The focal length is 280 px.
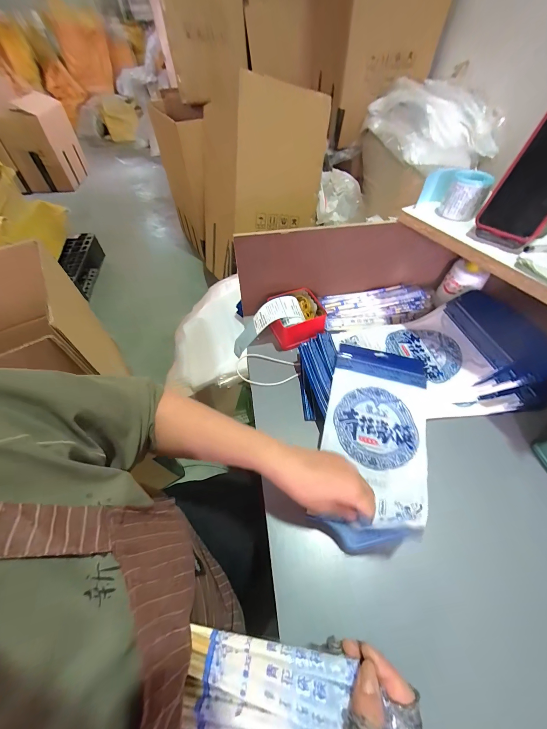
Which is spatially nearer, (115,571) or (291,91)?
(115,571)

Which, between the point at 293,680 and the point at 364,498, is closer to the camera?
the point at 293,680

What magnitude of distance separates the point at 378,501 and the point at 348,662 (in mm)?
173

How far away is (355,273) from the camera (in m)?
0.600

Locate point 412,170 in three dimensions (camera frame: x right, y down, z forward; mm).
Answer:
(466, -652, 930)

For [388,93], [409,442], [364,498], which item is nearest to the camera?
[364,498]

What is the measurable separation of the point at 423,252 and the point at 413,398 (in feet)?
1.011

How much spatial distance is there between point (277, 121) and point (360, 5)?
1.234 feet

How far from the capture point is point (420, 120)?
0.876 metres

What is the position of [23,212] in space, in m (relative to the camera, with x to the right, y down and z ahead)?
(-1.252, -0.761, 1.383)

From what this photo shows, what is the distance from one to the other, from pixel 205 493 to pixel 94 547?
0.337 m

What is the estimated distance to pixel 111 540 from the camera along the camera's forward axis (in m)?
0.204

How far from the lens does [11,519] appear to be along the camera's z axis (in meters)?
0.163

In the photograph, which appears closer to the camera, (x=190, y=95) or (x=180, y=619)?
(x=180, y=619)

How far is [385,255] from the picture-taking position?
562mm

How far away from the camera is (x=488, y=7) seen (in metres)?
0.886

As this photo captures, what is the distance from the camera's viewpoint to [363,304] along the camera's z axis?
59.1 centimetres

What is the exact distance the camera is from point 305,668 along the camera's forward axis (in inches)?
9.11

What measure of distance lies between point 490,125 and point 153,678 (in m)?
1.422

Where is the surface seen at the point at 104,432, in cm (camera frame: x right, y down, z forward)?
(-16.4, 6.6, 26.8)

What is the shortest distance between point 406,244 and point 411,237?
0.051 feet

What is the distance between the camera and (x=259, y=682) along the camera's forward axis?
0.762ft

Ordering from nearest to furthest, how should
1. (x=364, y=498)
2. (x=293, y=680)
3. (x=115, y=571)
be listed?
(x=115, y=571) < (x=293, y=680) < (x=364, y=498)
